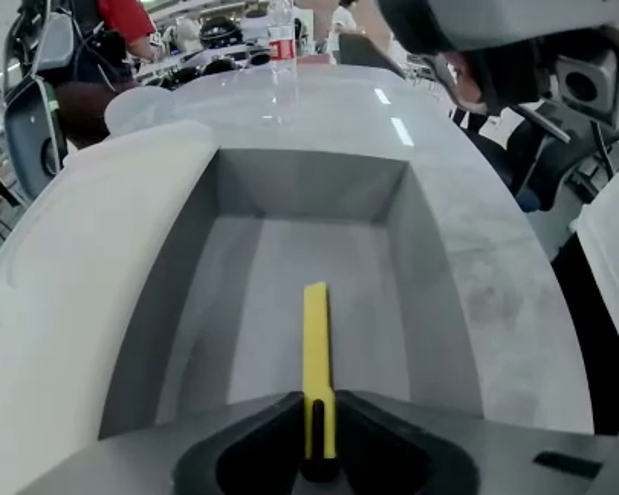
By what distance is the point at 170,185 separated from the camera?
0.11 meters

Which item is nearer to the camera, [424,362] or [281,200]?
[424,362]

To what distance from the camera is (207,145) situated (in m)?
0.13

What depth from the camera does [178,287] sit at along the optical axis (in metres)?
0.11

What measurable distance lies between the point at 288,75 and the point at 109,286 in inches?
26.81

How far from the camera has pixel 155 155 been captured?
0.405 ft

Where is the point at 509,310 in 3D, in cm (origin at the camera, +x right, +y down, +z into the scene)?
(14.5, 4.1, 13.0)

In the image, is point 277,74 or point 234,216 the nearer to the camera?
point 234,216

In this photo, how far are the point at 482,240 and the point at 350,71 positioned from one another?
661mm

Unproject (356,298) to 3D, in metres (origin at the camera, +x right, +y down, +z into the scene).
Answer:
(0.029, 0.031, 0.135)

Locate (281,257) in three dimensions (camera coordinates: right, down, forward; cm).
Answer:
(-1.9, 0.7, 15.7)

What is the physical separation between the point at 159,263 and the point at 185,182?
46mm

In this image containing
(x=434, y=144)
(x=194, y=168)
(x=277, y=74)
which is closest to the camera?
(x=194, y=168)

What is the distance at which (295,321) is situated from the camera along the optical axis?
0.417 feet

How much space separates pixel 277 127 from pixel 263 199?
201 millimetres

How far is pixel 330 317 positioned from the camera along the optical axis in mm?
128

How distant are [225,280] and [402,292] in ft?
0.37

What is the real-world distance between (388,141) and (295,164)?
19.3cm

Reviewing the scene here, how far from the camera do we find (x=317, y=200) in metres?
0.17

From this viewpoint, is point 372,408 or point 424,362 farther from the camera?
point 424,362

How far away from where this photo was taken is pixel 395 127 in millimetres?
313

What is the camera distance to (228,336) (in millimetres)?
122

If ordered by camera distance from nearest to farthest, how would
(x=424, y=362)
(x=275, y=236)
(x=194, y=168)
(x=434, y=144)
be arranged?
(x=424, y=362) → (x=194, y=168) → (x=275, y=236) → (x=434, y=144)
